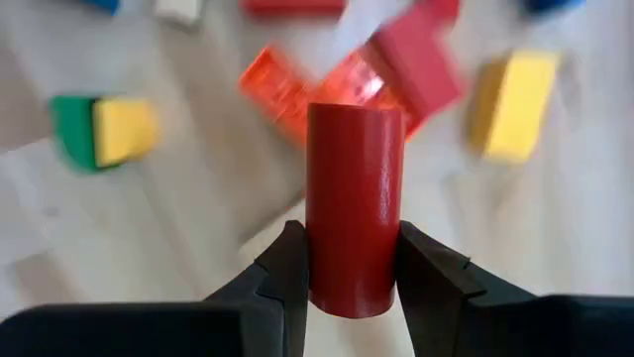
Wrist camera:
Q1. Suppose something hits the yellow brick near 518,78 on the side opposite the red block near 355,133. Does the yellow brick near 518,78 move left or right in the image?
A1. left

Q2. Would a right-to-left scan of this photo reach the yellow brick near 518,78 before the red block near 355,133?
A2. yes

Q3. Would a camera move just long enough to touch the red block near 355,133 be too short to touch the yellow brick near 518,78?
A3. yes

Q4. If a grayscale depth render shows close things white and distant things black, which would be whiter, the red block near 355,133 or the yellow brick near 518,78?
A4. the red block

